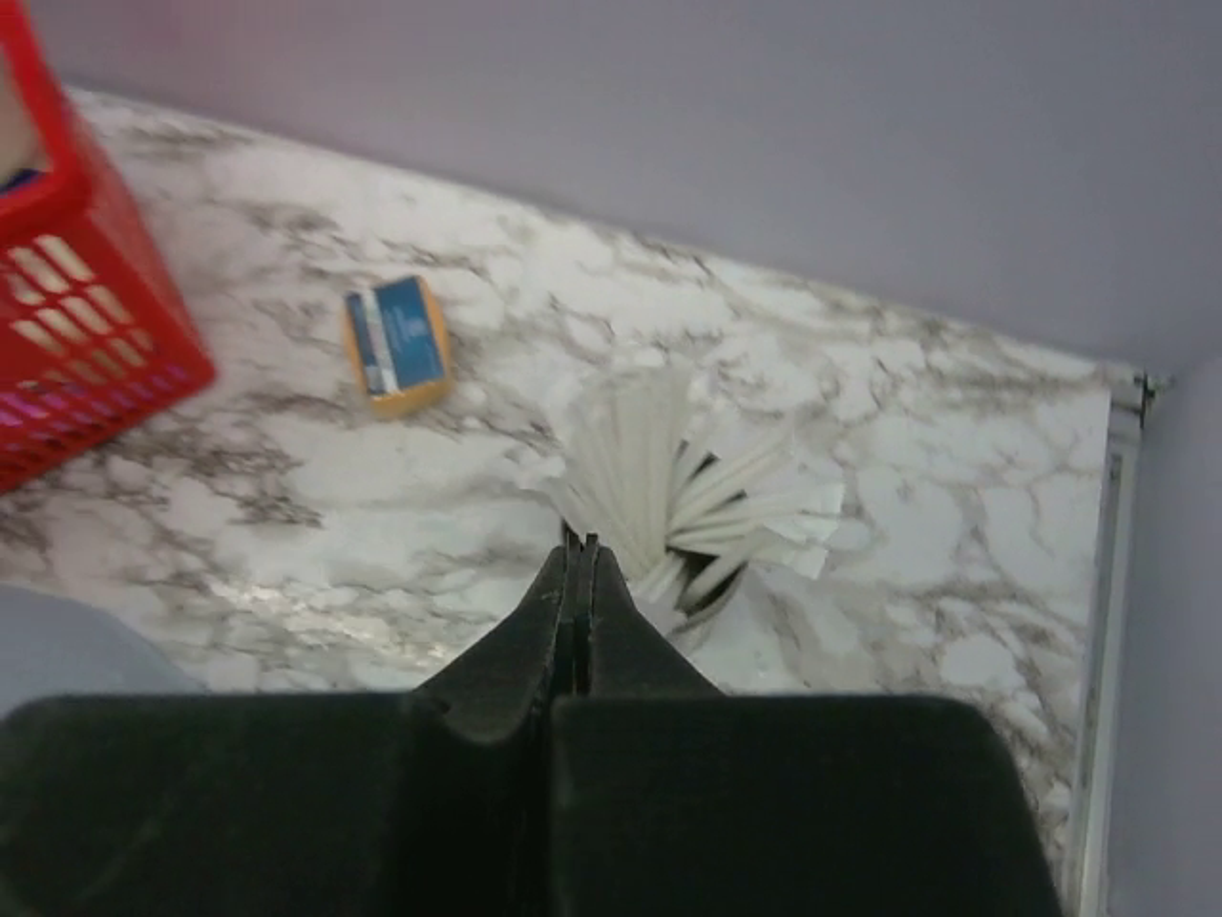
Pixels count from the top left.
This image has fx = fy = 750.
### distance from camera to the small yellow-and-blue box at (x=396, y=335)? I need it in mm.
587 millimetres

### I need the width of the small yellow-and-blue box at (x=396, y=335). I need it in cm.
7.5 centimetres

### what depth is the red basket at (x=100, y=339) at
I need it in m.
0.491 metres

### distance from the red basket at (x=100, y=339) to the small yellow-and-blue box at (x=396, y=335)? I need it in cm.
19.6 centimetres

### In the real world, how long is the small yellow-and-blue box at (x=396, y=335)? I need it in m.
0.109 metres

